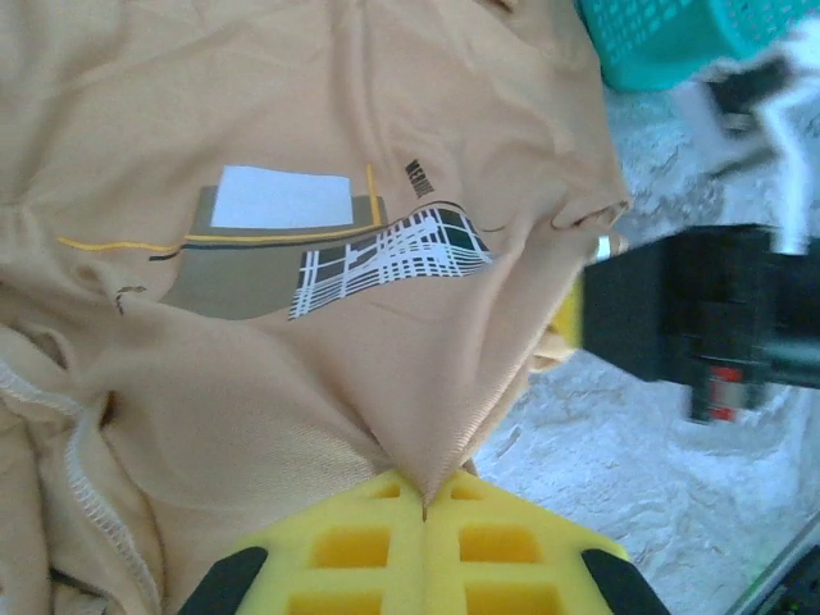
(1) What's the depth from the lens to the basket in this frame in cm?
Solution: Roughly 34.0 centimeters from the viewpoint.
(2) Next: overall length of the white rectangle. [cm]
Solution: close to 6.7 centimeters
